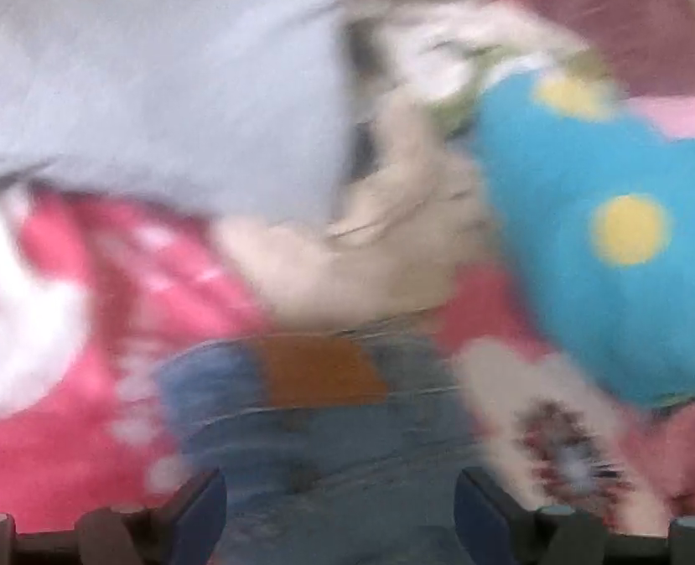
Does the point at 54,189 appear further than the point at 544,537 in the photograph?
Yes

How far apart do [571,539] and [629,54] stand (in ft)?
2.71

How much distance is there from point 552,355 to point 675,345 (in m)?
0.12

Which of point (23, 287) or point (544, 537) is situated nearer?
point (544, 537)

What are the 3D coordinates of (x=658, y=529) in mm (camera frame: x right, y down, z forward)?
(275, 211, 469)

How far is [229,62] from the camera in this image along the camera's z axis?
0.34 metres

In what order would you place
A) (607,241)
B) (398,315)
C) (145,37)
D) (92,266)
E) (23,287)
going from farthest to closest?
1. (607,241)
2. (398,315)
3. (145,37)
4. (92,266)
5. (23,287)

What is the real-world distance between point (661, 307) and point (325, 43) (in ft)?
1.03

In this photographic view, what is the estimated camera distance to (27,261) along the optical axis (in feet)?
0.86

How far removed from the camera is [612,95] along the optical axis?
0.70m

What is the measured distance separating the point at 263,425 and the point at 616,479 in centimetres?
35.7

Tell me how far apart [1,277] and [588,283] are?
416 millimetres

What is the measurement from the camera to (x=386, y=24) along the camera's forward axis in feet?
2.00

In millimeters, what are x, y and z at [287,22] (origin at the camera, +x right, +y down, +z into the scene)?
(-38, -168, 377)

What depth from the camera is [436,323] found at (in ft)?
1.50

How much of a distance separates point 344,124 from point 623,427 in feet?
1.23

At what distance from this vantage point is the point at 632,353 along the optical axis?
46.5 centimetres

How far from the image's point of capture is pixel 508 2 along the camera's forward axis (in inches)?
33.93

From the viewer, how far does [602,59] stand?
29.52 inches

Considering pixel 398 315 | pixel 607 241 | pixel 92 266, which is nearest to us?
pixel 92 266

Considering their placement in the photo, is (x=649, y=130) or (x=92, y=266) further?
(x=649, y=130)

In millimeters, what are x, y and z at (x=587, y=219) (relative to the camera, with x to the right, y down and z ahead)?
(192, -53, 477)

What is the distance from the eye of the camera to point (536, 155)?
0.52 metres
